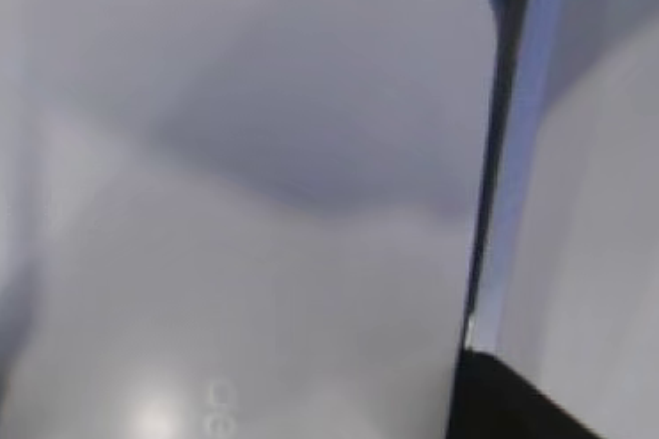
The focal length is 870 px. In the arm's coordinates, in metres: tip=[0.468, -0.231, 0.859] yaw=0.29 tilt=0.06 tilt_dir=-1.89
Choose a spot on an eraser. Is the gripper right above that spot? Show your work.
Eraser: at (230, 311)
Where the gripper would land: (205, 408)
Offset right in the image ≈ 0.003 m
Offset up in the image ≈ 0.018 m
Image right, in the arm's axes = (cos(yaw), sin(yaw)) = (cos(0.29), sin(0.29)) = (0.958, 0.286)
Image up, in the arm's axes = (-sin(yaw), cos(yaw)) = (-0.286, 0.958)
Move = offset right * image right + offset up * image up = 0.003 * (0.958, 0.286) + 0.018 * (-0.286, 0.958) = (-0.002, 0.018) m
Target = tip + move = (0.468, -0.231) + (-0.002, 0.018) = (0.466, -0.213) m
Length of the move = sqrt((-0.002)^2 + 0.018^2) = 0.018 m
Lined up (within 0.02 m)? 0.018 < 0.02, so yes
